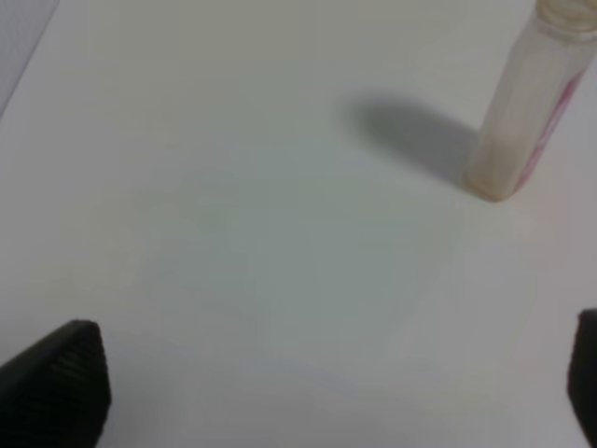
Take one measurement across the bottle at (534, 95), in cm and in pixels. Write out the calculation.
Actual span ≈ 4.2 cm
Edge pixels: (501, 78), (564, 111)
Span in the image = √((564 - 501)² + (111 - 78)²) = 71 px
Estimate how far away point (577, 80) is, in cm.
31.6
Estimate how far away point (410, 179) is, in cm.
40.6
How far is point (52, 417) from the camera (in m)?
0.103
